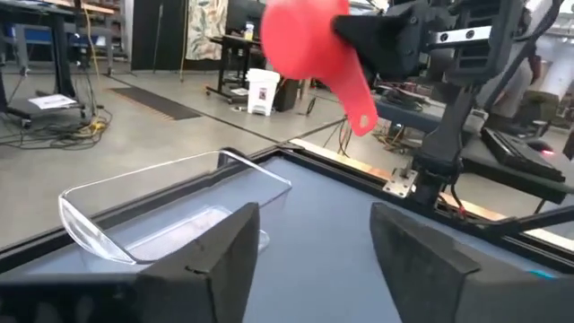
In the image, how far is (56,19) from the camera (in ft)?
9.355

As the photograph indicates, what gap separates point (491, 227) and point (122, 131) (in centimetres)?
328.4

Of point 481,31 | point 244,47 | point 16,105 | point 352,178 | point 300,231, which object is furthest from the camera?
point 244,47

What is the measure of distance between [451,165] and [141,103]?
422.7cm

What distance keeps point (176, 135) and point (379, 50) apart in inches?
128.53

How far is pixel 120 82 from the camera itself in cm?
481.9

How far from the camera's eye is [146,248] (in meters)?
0.395

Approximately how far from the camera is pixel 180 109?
4.070 m

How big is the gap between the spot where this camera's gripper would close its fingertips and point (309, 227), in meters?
0.420

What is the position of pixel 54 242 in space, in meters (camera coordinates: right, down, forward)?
(-0.290, 0.096, 0.355)

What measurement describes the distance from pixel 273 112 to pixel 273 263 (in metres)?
4.441

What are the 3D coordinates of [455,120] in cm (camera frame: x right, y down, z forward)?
(32.5, -8.6, 56.7)

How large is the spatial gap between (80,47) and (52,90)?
608 mm

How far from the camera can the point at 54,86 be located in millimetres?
3408

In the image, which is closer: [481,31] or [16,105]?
[481,31]

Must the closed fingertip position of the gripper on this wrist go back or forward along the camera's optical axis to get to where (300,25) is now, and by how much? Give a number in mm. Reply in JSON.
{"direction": "forward", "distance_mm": 142}

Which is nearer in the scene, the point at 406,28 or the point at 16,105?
the point at 406,28

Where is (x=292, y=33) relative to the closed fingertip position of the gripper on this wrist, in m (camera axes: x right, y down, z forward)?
(-0.007, -0.136, 0.149)

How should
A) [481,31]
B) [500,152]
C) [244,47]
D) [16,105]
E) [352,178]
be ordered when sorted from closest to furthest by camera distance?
[481,31], [352,178], [500,152], [16,105], [244,47]

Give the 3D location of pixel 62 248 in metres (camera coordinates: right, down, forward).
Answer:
(-0.288, 0.107, 0.364)

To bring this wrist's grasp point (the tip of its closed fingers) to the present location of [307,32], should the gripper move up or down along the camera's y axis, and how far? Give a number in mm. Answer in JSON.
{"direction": "up", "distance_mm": 133}

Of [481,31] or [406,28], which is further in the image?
[406,28]

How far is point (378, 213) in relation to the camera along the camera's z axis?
0.099 metres

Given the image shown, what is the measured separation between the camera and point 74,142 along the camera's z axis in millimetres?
2604

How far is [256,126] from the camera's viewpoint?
3958 millimetres

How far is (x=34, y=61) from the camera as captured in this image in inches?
138.42

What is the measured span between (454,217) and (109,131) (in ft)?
10.720
